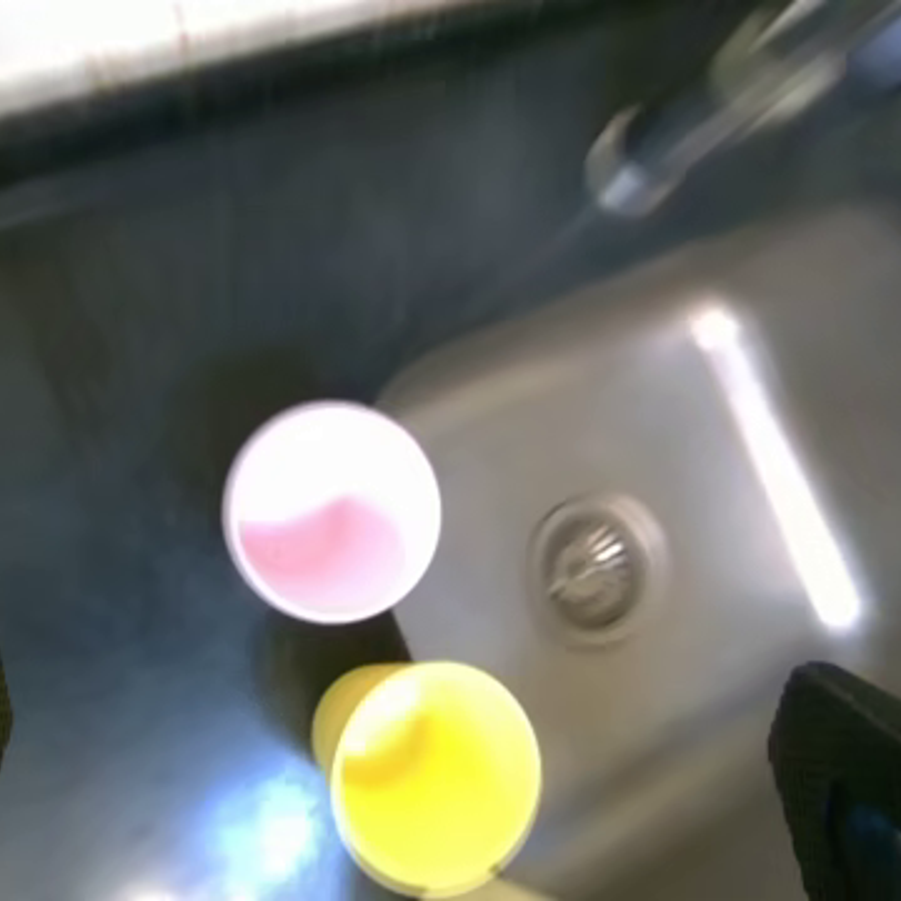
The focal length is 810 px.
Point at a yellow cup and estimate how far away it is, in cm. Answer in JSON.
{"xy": [424, 739], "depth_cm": 31.4}
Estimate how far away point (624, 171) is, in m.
0.405
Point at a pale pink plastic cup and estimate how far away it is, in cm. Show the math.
Location: (329, 511)
Edge pixels: (331, 401), (331, 621)
Apparent size = 621 - 401 = 220 px
True size ~ 7.5 cm
Distance from the camera = focal length * true size / apparent size = 810 * 7.5 / 220 = 27.6 cm
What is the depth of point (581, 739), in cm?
38.4
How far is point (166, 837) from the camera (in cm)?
31.8
